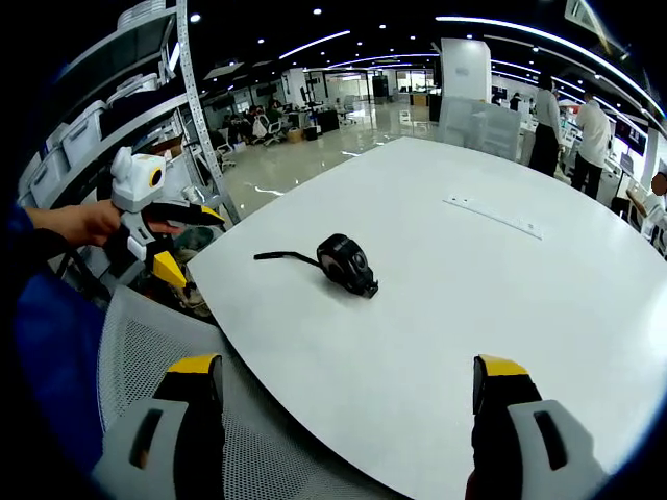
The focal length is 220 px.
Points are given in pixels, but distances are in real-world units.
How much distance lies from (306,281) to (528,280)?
16.74 inches

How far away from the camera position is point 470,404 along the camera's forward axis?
197 mm

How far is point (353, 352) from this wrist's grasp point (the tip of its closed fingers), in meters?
0.176

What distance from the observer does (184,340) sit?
0.802ft

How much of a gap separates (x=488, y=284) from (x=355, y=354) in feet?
0.827

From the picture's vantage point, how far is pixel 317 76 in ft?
15.444

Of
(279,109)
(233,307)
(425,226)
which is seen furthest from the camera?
(279,109)

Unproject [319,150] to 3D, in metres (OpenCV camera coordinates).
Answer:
(-0.396, -1.870, 3.620)

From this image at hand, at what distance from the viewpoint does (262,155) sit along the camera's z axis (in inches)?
164.87

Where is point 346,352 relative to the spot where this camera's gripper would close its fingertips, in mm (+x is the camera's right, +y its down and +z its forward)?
(3, 73, 162)

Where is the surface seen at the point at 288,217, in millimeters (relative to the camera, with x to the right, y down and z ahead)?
(-143, -103, 576)

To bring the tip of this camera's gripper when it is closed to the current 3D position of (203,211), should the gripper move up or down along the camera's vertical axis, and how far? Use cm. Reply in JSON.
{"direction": "up", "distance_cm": 13.2}

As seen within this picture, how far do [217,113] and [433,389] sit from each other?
699.8cm

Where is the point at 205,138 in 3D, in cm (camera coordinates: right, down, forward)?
(-61.3, -53.1, 75.8)

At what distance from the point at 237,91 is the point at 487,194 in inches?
272.46

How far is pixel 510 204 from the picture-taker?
1.579 ft

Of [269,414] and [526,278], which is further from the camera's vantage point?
[526,278]

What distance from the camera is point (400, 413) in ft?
0.698

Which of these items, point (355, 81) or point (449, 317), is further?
point (355, 81)

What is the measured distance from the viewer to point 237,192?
2951 millimetres

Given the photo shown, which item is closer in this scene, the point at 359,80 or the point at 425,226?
the point at 425,226

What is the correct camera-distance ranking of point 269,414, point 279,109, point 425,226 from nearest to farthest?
point 269,414 < point 425,226 < point 279,109

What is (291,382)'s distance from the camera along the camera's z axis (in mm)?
262

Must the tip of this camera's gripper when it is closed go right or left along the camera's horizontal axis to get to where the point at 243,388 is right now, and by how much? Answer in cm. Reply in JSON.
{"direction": "left", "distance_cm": 15.0}

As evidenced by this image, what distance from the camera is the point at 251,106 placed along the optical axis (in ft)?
15.862

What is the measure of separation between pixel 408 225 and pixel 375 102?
6454 millimetres

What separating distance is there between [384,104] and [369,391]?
675.3cm
